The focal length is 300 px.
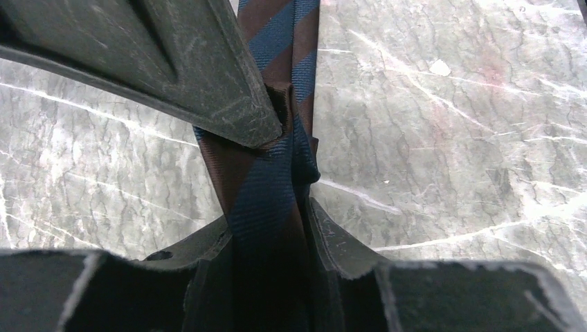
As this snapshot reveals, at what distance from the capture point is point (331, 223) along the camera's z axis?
0.105 meters

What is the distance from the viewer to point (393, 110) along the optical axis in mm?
159

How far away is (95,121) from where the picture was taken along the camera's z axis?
7.59 inches

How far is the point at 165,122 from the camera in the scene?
0.183 m

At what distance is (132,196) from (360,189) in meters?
0.130

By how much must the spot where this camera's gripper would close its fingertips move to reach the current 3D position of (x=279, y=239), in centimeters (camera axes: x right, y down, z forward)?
(0.1, 1.0, -3.5)

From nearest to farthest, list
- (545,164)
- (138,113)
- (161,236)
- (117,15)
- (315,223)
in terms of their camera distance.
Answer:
(117,15) → (315,223) → (545,164) → (161,236) → (138,113)

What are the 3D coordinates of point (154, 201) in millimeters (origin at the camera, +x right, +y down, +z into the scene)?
(-79, 19, 171)

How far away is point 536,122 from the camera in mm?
144

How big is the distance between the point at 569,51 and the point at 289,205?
163 mm

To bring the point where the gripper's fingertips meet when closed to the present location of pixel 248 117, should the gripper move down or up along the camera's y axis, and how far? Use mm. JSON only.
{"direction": "up", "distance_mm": 34}

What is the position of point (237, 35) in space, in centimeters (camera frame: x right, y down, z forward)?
(-1.5, -3.7, 8.3)

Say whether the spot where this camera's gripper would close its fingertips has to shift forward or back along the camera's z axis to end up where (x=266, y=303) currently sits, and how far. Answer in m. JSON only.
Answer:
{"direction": "back", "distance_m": 0.030}

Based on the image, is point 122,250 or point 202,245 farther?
point 122,250

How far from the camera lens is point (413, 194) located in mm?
147

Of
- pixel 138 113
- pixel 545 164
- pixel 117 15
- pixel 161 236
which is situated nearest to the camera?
pixel 117 15

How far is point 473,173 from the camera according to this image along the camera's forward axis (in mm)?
144

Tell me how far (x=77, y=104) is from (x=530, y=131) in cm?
26.7

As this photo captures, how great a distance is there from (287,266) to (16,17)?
0.113 meters

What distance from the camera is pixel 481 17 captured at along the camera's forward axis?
16.3 centimetres

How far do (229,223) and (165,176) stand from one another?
0.294 ft

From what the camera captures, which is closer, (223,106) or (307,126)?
(223,106)

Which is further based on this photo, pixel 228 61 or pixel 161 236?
pixel 161 236

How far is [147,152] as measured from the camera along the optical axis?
0.590 feet

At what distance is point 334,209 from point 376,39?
10.1 cm

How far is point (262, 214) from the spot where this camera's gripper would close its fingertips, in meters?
0.042

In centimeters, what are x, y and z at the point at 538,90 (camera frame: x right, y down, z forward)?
(12.3, -3.9, 14.8)
